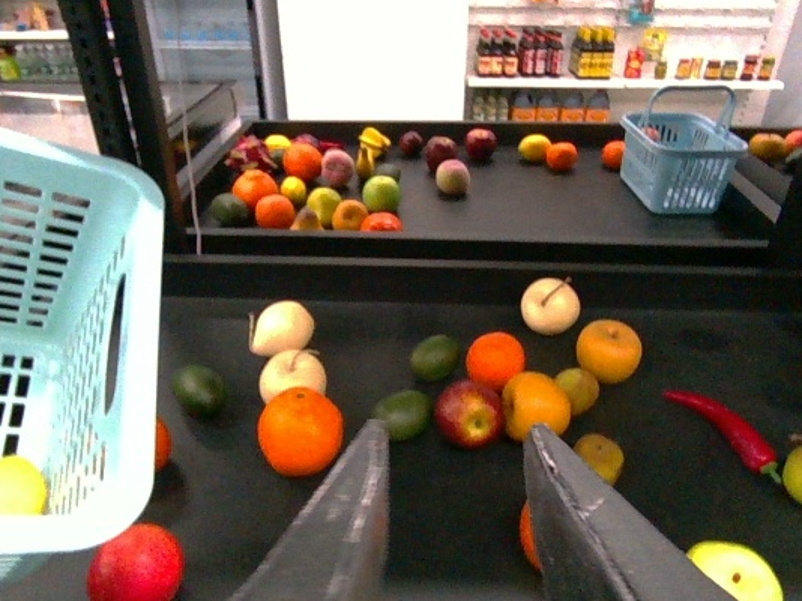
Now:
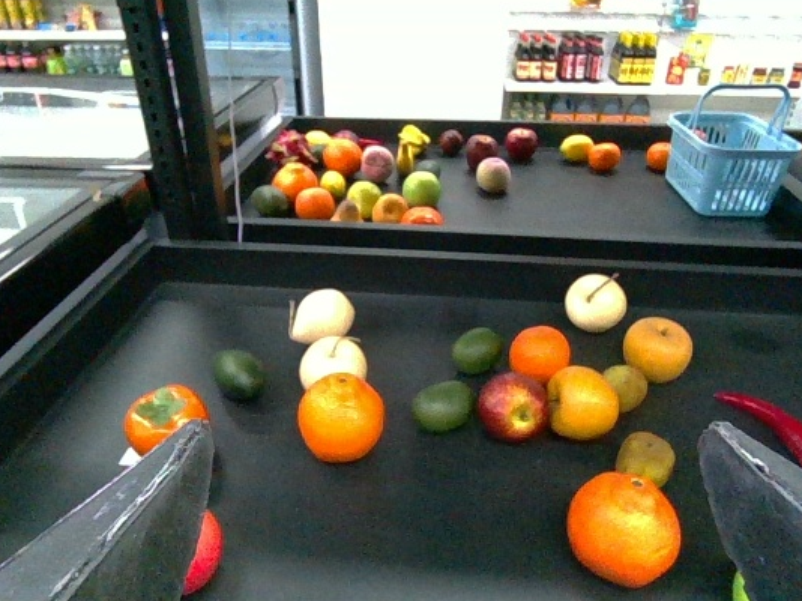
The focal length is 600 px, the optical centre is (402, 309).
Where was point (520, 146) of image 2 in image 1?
[479, 147]
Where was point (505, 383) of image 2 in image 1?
[460, 392]
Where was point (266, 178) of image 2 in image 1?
[226, 185]
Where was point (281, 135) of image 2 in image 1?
[240, 142]
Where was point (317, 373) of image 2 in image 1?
[276, 388]
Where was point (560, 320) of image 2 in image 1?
[517, 324]
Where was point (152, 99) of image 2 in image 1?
[102, 114]
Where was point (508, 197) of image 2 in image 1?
[467, 199]
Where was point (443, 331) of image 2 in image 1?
[402, 339]
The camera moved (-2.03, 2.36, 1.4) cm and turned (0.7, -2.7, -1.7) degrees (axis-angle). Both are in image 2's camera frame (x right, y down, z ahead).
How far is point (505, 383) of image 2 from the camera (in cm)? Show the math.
Same point in image 1: (460, 392)
Lens distortion: small
With the camera's turn undone = (460, 392) rotated by (-0.7, 2.7, 1.7) degrees = (486, 402)
Disparity in x = 486 - 505 = -19 px
Pixels from centre = 486 - 402 = 84 px
Depth = (focal length * move right - pixels from centre * move ahead) / disparity = (600 * (-2.03) - 84 * 1.4) / (-19) = (-1218 - 117.6) / (-19) = -1335.6 / (-19) = 70.3 cm
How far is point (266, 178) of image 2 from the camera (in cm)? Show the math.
Same point in image 1: (226, 185)
Lens distortion: small
With the camera's turn undone = (226, 185) rotated by (-0.7, 2.7, 1.7) degrees = (260, 189)
Disparity in y = 189 - 178 = 11 px
Pixels from centre = 189 - 309 = -120 px
Depth = (focal length * move down - pixels from centre * move ahead) / disparity = (600 * 2.36 - (-120) * 1.4) / 11 = (1416 - (-168)) / 11 = 1584 / 11 = 144.0 cm
